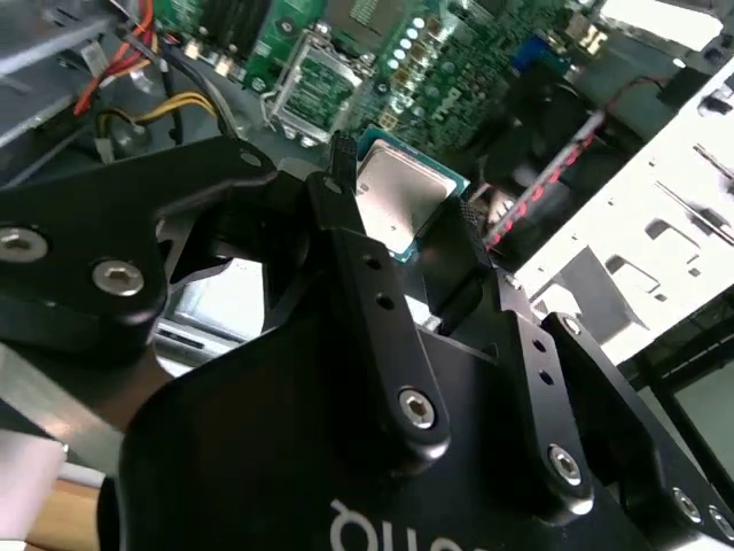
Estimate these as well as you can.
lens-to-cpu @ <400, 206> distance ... 154 mm
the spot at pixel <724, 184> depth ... 386 mm
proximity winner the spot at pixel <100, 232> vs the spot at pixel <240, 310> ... The spot at pixel <100, 232>
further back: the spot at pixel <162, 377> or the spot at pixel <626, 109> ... The spot at pixel <626, 109>
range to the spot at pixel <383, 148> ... 141 mm
